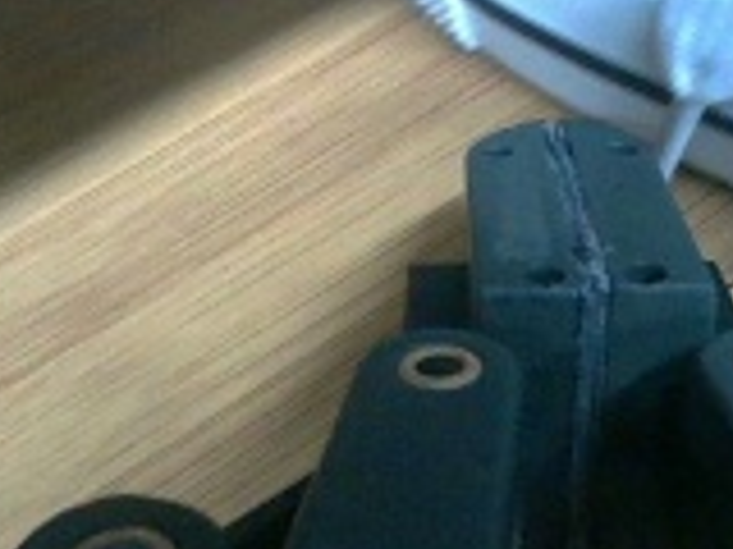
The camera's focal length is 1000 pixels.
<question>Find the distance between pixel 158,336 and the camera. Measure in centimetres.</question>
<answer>Around 11.9 centimetres.</answer>
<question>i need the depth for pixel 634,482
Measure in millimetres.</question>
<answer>Around 79 millimetres.</answer>
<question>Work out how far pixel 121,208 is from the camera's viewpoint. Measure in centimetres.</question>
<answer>Around 12.9 centimetres.</answer>
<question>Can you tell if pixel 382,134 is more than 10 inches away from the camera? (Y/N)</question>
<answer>N.</answer>
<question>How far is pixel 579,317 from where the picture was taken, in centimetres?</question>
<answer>Around 7.5 centimetres.</answer>
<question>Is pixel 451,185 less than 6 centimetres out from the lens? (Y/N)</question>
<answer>N.</answer>
